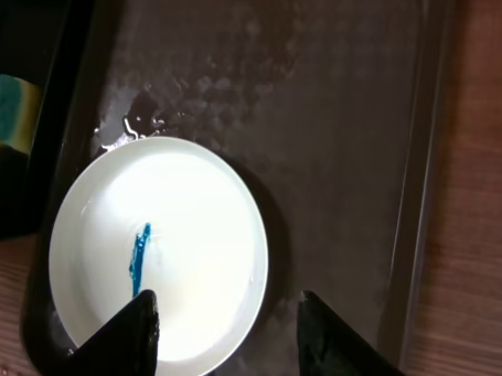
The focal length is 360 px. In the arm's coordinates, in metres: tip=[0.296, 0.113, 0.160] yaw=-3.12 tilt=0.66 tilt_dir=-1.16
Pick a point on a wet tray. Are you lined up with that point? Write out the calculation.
Wet tray: at (352, 111)
Where the gripper would land, going straight down: (294, 264)
Offset right in the picture ≈ 0.044 m
Offset up in the picture ≈ 0.110 m
Picture right, in the arm's axes = (cos(yaw), sin(yaw)) = (cos(-3.12), sin(-3.12)) = (-1.000, -0.022)
Picture up, in the arm's axes = (-sin(yaw), cos(yaw)) = (0.022, -1.000)
Move = offset right × picture right + offset up × picture up = 0.044 × (-1.000, -0.022) + 0.110 × (0.022, -1.000) = (-0.042, -0.111) m
New position = tip + move = (0.296, 0.113) + (-0.042, -0.111) = (0.254, 0.002) m
Length of the move = √((-0.042)² + (-0.111)²) = 0.119 m
Lined up (within 0.02 m)? 0.119 ≥ 0.02, so no
